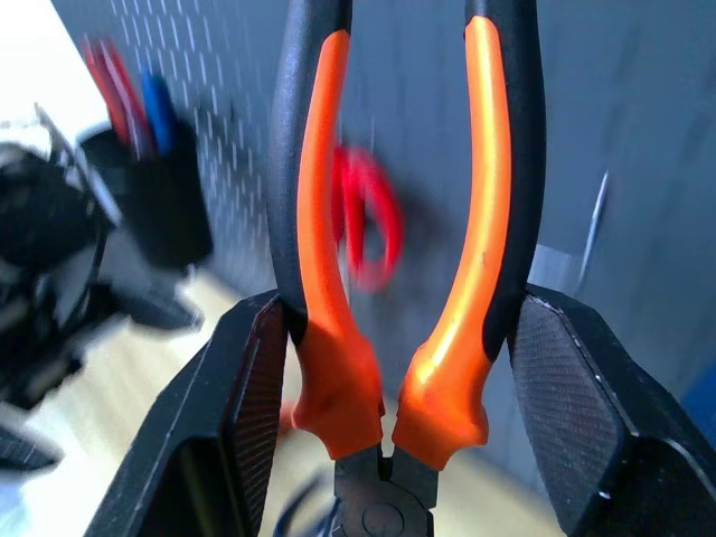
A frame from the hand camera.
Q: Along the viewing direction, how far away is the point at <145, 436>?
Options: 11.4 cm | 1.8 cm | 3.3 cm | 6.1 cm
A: 6.1 cm
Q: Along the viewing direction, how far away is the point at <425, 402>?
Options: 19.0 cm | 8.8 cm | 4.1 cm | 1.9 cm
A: 8.8 cm
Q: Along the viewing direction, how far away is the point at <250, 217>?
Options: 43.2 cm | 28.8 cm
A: 43.2 cm
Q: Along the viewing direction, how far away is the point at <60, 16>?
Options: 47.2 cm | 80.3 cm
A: 47.2 cm
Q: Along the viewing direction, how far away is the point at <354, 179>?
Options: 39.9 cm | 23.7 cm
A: 23.7 cm
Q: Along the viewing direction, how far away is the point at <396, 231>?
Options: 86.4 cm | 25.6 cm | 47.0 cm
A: 25.6 cm
